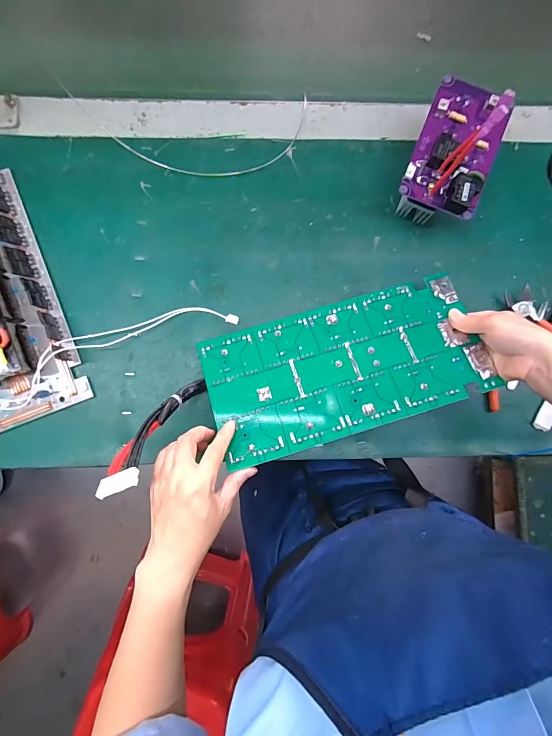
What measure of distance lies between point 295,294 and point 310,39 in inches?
13.15

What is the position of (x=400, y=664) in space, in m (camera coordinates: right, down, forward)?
(0.060, 0.142, 0.168)

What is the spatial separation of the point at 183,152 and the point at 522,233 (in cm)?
43.7

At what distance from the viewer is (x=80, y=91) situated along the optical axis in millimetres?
431

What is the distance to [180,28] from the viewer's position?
454 millimetres

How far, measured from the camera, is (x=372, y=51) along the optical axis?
0.449m

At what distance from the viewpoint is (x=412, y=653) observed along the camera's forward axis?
0.559 feet

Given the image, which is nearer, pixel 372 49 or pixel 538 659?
pixel 538 659

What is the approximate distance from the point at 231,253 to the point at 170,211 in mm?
90

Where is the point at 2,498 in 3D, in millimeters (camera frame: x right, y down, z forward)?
(-844, 403, 1084)

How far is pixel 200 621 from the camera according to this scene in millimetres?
1252

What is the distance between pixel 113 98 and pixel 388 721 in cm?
61.7

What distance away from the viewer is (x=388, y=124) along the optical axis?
44.2cm

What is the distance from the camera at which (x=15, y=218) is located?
1.342ft

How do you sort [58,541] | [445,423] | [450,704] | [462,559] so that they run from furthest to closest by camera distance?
[58,541], [445,423], [462,559], [450,704]

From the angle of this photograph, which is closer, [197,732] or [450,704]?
[450,704]

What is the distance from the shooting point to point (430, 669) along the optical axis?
163 mm

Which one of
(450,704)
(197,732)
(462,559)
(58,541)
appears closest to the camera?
(450,704)

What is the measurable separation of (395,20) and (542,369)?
1.578 feet

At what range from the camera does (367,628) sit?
186 millimetres

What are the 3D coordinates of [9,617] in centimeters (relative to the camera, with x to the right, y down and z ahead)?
(-75.6, 70.9, 99.5)

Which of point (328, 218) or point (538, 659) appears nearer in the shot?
point (538, 659)

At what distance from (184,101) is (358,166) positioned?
0.230 meters
